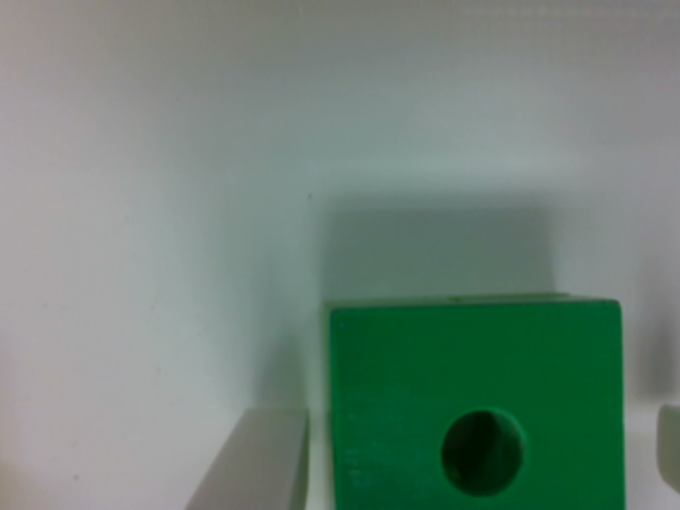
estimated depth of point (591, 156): 15 centimeters
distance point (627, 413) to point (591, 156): 6 centimeters
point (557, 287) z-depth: 15 centimeters
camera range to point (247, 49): 15 centimeters
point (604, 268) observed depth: 16 centimeters
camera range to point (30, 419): 14 centimeters
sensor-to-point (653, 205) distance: 16 centimeters
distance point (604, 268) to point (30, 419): 13 centimeters
